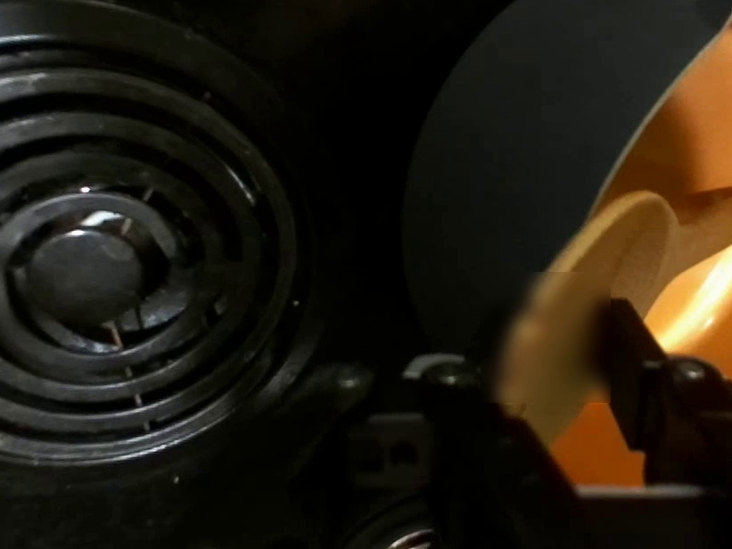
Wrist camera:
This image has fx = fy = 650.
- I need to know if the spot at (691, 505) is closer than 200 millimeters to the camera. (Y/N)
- Y
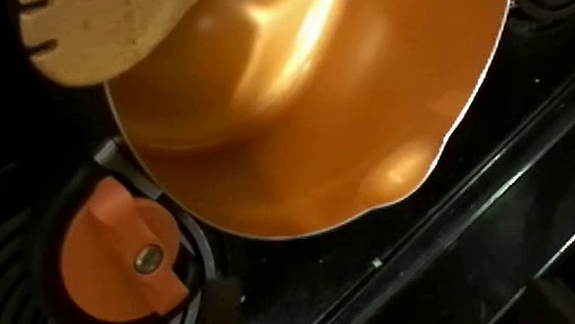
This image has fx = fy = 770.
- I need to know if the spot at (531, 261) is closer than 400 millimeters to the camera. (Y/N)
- N
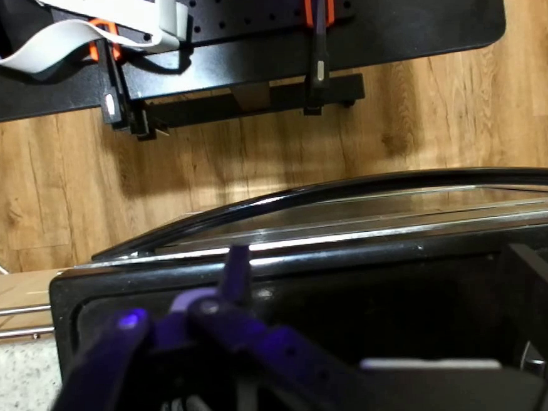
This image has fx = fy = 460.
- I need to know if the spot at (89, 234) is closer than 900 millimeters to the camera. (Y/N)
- N
